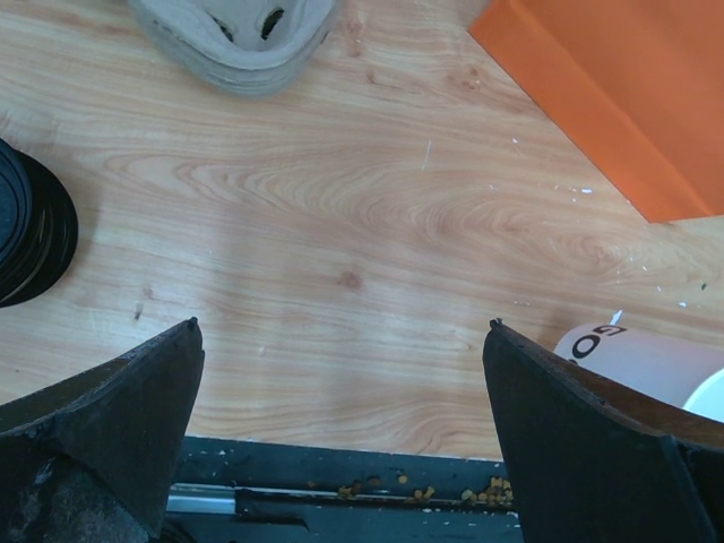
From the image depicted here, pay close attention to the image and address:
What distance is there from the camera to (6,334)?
28.6 cm

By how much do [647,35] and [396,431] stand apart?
28.3 cm

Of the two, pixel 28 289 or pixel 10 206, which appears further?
pixel 28 289

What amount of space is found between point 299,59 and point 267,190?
0.09 m

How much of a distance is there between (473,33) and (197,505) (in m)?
0.38

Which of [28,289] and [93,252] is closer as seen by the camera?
[28,289]

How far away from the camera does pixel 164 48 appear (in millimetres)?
258

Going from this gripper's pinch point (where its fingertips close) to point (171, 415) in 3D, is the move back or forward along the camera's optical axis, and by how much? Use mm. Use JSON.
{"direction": "back", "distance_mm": 30}

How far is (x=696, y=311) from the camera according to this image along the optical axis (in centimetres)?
40.4

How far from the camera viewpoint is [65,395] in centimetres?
8.6

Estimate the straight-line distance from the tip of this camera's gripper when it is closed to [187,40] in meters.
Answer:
0.17

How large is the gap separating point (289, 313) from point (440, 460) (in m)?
0.16

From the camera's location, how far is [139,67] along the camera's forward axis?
0.30 meters

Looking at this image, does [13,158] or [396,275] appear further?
[396,275]

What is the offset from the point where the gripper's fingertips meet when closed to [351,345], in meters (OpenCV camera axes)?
(-0.002, 0.032, 0.187)

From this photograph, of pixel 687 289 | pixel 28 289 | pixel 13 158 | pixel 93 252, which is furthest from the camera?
pixel 687 289

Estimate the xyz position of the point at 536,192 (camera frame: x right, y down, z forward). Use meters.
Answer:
(0.131, -0.059, 0.370)

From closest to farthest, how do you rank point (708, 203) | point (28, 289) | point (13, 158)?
1. point (13, 158)
2. point (28, 289)
3. point (708, 203)

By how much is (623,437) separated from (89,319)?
30.4cm

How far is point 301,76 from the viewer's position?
1.082ft

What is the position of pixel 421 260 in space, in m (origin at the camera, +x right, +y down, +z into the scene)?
(0.042, -0.008, 0.348)

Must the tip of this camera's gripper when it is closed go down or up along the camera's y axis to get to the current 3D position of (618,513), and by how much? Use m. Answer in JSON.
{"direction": "down", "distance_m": 0.020}

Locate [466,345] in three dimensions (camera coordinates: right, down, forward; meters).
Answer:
(0.075, 0.054, 0.356)

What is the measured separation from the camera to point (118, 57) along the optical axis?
0.993 feet

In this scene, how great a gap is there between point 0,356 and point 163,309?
0.321ft

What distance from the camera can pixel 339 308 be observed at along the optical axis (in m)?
0.33

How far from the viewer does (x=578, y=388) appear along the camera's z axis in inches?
3.75
